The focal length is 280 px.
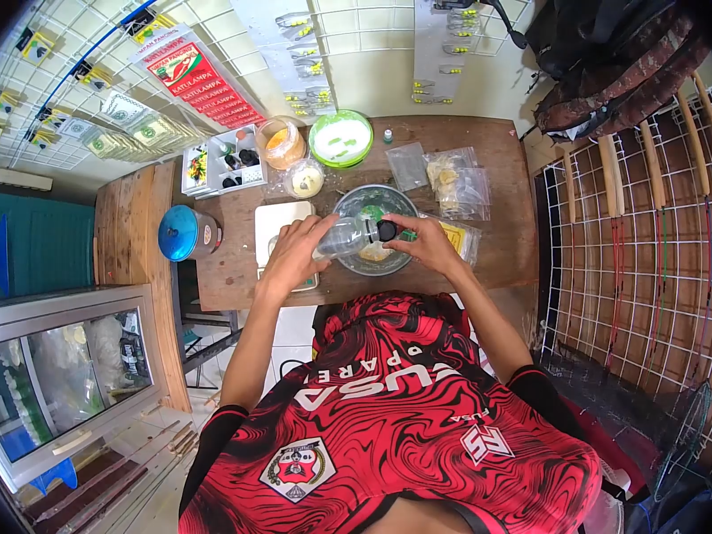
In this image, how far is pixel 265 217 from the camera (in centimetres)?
64.9

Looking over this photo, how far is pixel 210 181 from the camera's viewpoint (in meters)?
0.62

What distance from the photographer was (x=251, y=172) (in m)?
0.68

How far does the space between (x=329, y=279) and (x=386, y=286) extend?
14.3 centimetres

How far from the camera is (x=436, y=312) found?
47.1 cm

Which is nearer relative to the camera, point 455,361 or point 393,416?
point 393,416

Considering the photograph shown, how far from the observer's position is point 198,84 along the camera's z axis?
0.34m

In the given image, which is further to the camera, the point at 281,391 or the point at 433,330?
the point at 433,330

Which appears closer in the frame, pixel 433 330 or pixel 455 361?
pixel 455 361

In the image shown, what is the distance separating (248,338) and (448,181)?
0.56 meters

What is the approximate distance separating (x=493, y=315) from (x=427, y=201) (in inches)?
14.71

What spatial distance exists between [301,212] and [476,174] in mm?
458

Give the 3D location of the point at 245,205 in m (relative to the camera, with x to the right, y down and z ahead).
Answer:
(-0.303, -0.170, 0.696)

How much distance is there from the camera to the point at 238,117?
527mm

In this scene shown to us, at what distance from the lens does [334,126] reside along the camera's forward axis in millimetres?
674

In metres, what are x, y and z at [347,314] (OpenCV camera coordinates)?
(-0.017, 0.090, 0.514)

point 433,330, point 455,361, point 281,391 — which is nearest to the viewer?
point 281,391

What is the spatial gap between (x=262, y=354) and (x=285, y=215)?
361 mm

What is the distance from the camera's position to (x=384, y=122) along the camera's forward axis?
67.2 centimetres

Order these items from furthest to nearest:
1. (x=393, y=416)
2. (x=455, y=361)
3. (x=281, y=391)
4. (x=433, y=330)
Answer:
(x=433, y=330) > (x=455, y=361) > (x=281, y=391) > (x=393, y=416)

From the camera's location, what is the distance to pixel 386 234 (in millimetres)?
479

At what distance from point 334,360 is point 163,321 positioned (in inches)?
23.16

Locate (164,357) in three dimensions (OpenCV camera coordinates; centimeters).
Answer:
(-57.3, 26.7, 63.8)
